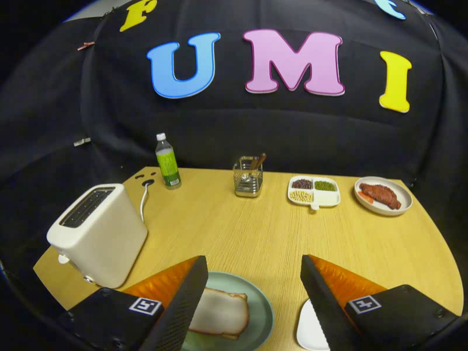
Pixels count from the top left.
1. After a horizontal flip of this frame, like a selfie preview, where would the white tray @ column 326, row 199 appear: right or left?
left
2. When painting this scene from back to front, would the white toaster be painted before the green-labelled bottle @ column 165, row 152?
no
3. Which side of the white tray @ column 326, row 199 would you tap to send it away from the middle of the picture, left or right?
left
